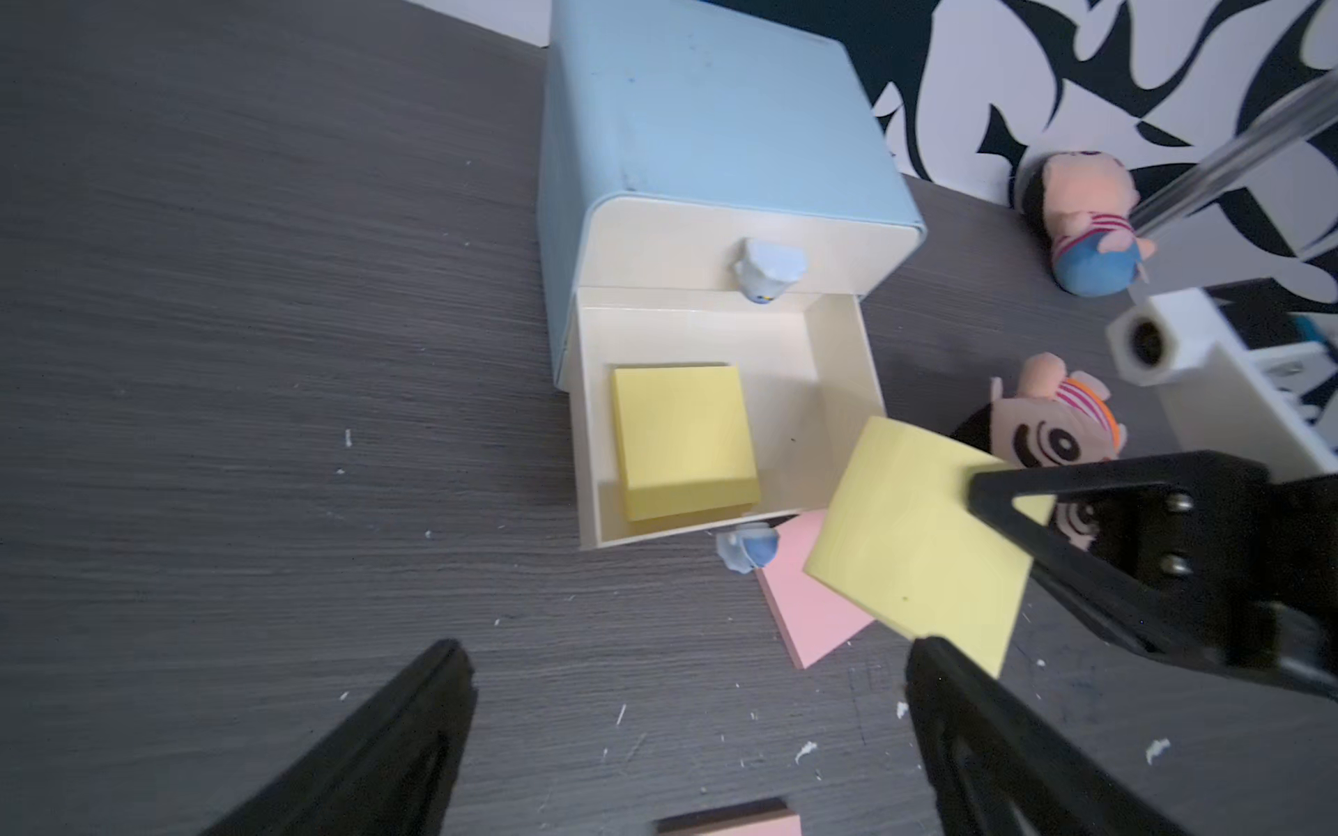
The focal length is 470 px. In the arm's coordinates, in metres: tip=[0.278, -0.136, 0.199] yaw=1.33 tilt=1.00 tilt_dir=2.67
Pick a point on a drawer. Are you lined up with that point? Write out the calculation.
Drawer: at (796, 343)
Spot straight below the gripper: (564, 670)
Gap right in the image ≈ 0.123 m
Gap up in the image ≈ 0.179 m
Image right, in the arm's axes = (cos(yaw), sin(yaw)) = (cos(1.33), sin(1.33)) = (0.238, 0.971)
Image up, in the arm's axes = (-sin(yaw), cos(yaw)) = (-0.971, 0.238)
Move = gap right · image right + gap up · image up = 0.123 · (0.238, 0.971) + 0.179 · (-0.971, 0.238) = (-0.145, 0.162) m
Goal = tip + move = (0.278, -0.136) + (-0.145, 0.162) = (0.133, 0.026) m
Distance to move = √((-0.145)² + 0.162²) = 0.217 m
Lined up (within 0.02 m)? 0.217 ≥ 0.02, so no
